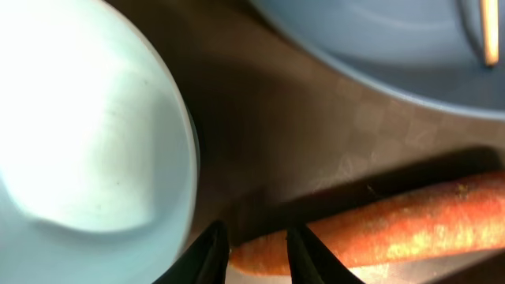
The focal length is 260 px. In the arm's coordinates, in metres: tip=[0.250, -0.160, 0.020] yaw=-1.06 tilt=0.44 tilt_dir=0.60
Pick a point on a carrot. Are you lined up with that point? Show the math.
Carrot: at (443, 220)
Where the gripper would land: (254, 212)
Gap right in the picture ≈ 0.070 m
Gap up in the picture ≈ 0.006 m (measured in the arm's xy plane; from this camera angle, the point appears below the landing spot)
Picture right, in the arm's axes = (cos(yaw), sin(yaw)) = (cos(-1.06), sin(-1.06)) = (0.489, -0.872)
Picture up, in the arm's axes = (-sin(yaw), cos(yaw)) = (0.872, 0.489)
Move = gap right * picture right + gap up * picture up = 0.070 * (0.489, -0.872) + 0.006 * (0.872, 0.489) = (0.039, -0.058) m
Target = tip + move = (0.250, -0.160) + (0.039, -0.058) = (0.289, -0.218) m
Distance to move = sqrt(0.039^2 + (-0.058)^2) = 0.070 m
Lined up (within 0.02 m)? 0.070 >= 0.02, so no
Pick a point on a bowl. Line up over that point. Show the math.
Bowl: at (99, 166)
Where the gripper would land: (254, 212)
Gap right in the picture ≈ -0.072 m
Gap up in the picture ≈ 0.022 m
Picture right, in the arm's axes = (cos(yaw), sin(yaw)) = (cos(-1.06), sin(-1.06)) = (0.489, -0.872)
Picture up, in the arm's axes = (-sin(yaw), cos(yaw)) = (0.872, 0.489)
Move = gap right * picture right + gap up * picture up = -0.072 * (0.489, -0.872) + 0.022 * (0.872, 0.489) = (-0.016, 0.074) m
Target = tip + move = (0.250, -0.160) + (-0.016, 0.074) = (0.234, -0.086) m
Distance to move = sqrt((-0.016)^2 + 0.074^2) = 0.076 m
Already lined up (within 0.02 m)? 0.076 >= 0.02, so no
